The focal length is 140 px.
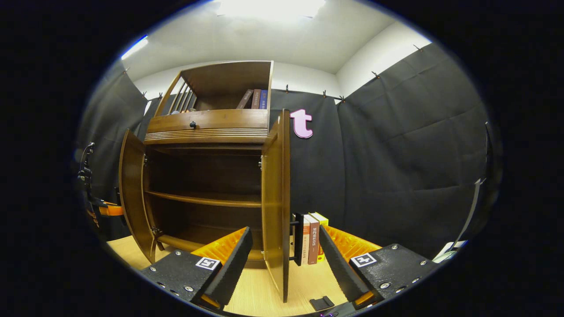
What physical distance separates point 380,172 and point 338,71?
2.415 metres

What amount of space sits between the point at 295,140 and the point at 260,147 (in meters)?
0.665

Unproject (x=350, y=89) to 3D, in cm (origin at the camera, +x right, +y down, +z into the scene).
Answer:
(103.6, -126.8, 174.3)

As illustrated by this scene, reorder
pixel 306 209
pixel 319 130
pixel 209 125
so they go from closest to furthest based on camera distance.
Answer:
pixel 209 125 → pixel 306 209 → pixel 319 130

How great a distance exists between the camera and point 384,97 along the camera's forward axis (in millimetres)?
763

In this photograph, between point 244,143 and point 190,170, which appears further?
point 190,170

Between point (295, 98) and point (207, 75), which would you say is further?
point (295, 98)

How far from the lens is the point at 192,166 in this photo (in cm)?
79.0

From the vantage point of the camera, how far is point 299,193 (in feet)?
3.485

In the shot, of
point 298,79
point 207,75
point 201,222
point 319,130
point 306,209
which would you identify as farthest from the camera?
point 298,79

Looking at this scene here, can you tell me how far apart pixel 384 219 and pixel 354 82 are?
207.8cm

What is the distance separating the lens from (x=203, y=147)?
465 mm

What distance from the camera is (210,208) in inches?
31.45

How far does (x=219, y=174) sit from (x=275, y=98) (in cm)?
89.0

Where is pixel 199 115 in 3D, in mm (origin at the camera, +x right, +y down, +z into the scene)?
(-342, -212, 470)

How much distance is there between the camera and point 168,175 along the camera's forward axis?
1.980 feet

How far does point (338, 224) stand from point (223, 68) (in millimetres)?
1570

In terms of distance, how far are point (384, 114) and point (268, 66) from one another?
880 mm

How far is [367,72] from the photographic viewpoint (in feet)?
4.269

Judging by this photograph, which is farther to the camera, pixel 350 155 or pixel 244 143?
pixel 350 155

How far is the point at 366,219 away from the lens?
0.855 meters

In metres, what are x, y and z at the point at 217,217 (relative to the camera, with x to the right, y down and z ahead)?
(-0.442, 0.419, 0.794)

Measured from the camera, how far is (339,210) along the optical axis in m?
1.070
